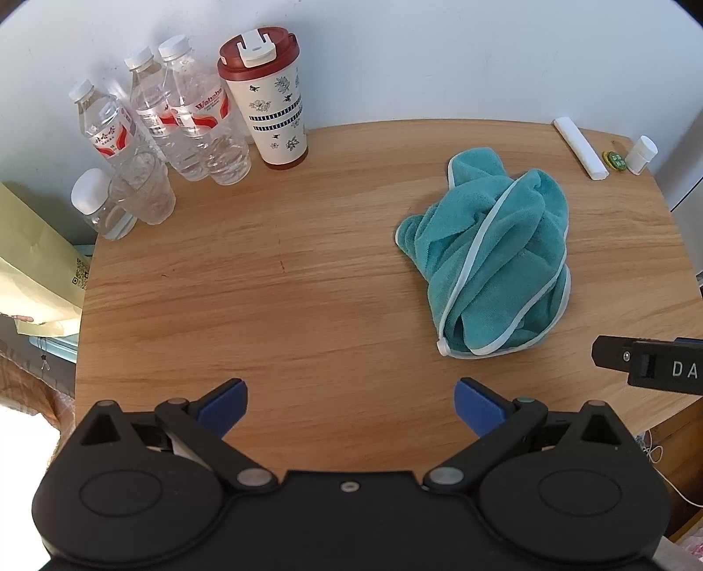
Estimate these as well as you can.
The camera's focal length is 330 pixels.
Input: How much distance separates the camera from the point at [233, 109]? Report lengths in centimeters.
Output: 31.6 centimeters
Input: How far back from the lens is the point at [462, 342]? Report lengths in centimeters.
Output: 28.5 centimeters
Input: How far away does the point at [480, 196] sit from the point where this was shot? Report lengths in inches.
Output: 11.7 inches
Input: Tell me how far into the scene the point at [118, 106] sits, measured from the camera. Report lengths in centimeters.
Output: 27.8 centimeters
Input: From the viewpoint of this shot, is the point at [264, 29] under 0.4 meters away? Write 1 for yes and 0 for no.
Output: 1
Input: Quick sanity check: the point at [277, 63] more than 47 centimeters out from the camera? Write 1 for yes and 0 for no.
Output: 0
